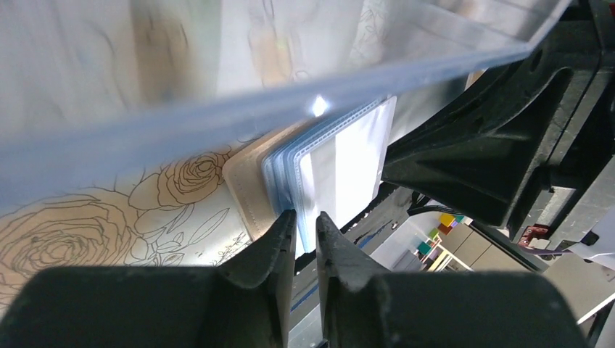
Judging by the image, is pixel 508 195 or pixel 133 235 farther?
pixel 508 195

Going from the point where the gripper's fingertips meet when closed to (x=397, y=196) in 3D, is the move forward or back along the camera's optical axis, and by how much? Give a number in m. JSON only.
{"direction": "forward", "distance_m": 0.161}

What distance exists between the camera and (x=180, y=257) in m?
0.12

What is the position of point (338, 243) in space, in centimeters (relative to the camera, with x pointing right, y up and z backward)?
(0.9, -2.1, -10.0)

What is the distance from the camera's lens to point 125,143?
0.259 ft

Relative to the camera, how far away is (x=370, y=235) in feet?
1.08

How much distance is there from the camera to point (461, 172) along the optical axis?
0.16 meters

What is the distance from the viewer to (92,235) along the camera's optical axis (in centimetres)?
8.9

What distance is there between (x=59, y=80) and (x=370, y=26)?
104 mm

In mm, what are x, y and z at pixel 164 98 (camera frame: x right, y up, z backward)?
(-37, 20, -80)

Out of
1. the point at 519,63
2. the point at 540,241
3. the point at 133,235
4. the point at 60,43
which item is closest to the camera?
the point at 60,43

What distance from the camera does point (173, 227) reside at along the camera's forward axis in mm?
111

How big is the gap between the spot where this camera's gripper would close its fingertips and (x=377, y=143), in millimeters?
53

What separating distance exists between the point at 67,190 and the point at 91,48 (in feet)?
0.12

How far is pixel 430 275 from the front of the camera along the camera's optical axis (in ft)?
0.11

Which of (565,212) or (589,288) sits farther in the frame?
(589,288)

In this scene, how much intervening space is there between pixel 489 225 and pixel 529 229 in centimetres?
2.0

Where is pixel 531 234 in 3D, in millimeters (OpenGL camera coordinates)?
(107, -27, -148)

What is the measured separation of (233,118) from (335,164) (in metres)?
0.06

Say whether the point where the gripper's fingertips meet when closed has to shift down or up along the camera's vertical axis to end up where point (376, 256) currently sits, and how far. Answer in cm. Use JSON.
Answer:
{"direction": "down", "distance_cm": 9.2}

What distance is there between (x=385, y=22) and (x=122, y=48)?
101mm

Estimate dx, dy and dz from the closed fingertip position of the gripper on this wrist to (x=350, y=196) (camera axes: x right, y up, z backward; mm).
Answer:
(25, 8, -21)

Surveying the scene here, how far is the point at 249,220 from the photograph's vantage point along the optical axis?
141 mm

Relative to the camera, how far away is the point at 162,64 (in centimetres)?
7.4

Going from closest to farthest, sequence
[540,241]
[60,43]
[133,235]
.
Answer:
[60,43], [133,235], [540,241]

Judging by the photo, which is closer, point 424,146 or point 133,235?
point 133,235

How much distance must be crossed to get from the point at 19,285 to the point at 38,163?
0.04m
